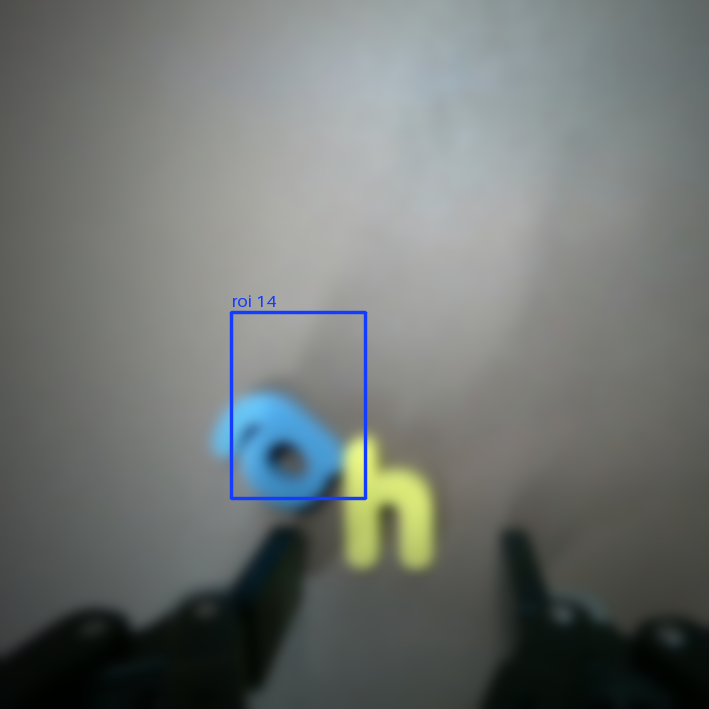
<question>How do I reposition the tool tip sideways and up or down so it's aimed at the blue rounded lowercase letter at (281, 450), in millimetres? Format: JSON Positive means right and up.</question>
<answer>{"right_mm": -31, "up_mm": 37}</answer>
